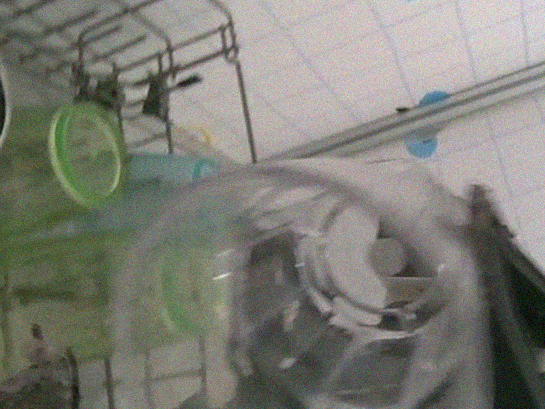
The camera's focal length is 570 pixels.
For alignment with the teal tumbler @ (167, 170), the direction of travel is left.
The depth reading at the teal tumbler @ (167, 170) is 17 inches.
